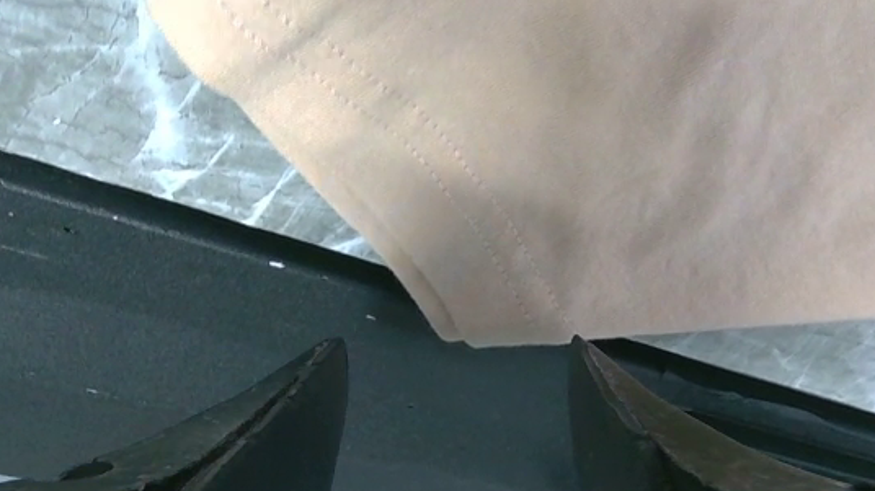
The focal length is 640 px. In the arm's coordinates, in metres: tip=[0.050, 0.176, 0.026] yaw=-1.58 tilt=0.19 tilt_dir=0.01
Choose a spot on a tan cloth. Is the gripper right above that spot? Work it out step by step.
Tan cloth: at (601, 113)
Spot straight below the gripper: (456, 334)
Error right in the image ~ 0.031 m
Error up in the image ~ 0.050 m
Image right, in the arm's axes = (cos(yaw), sin(yaw)) = (cos(-1.58), sin(-1.58)) = (-0.009, -1.000)
Image up, in the arm's axes = (-sin(yaw), cos(yaw)) = (1.000, -0.009)
Move = error right * image right + error up * image up = 0.031 * (-0.009, -1.000) + 0.050 * (1.000, -0.009) = (0.050, -0.031) m
Target = tip + move = (0.050, 0.176) + (0.050, -0.031) = (0.100, 0.145) m
Length of the move = sqrt(0.050**2 + (-0.031)**2) = 0.059 m
Lined up (within 0.02 m)? 0.059 >= 0.02, so no
